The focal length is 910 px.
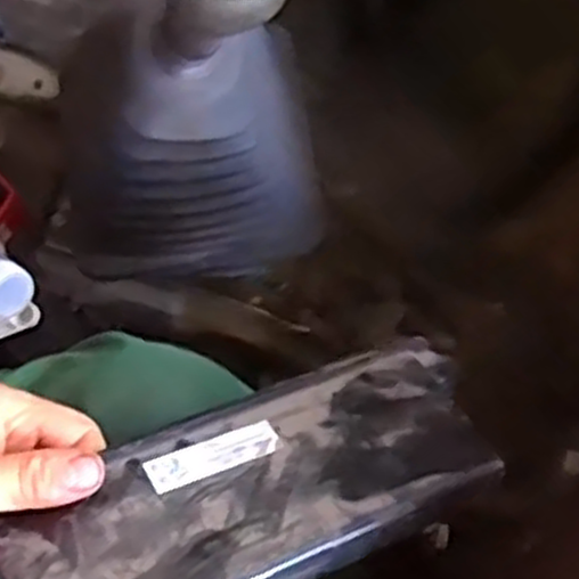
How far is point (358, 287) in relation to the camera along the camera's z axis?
709 millimetres

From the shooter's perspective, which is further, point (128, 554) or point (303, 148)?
point (303, 148)

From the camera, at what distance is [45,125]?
0.653 metres

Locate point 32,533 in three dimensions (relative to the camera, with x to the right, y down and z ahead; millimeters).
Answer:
(-104, 99, 361)

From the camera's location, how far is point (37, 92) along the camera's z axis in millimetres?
690

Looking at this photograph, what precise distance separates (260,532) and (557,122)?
0.708 metres

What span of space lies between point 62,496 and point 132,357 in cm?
10.4

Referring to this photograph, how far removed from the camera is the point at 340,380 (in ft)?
1.429

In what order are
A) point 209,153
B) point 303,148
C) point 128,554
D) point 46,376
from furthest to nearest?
point 303,148 → point 209,153 → point 46,376 → point 128,554

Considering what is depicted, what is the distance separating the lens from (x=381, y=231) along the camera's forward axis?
734 millimetres

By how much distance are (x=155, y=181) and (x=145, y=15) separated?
89 millimetres

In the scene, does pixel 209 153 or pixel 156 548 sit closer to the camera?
pixel 156 548

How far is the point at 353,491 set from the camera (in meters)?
0.379

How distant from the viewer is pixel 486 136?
965 millimetres

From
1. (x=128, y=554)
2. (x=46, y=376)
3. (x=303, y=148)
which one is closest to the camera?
(x=128, y=554)

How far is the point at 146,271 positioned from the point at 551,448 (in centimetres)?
40.4

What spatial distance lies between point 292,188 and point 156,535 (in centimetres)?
25.0

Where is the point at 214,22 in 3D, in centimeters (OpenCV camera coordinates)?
(-3.2, -11.5, 40.0)

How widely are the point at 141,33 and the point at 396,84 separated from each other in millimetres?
509

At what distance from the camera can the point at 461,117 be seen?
3.187 ft

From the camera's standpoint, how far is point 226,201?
539mm

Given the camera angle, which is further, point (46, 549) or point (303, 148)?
point (303, 148)

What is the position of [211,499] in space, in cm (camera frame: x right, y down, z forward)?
(-3.3, 8.9, 37.7)
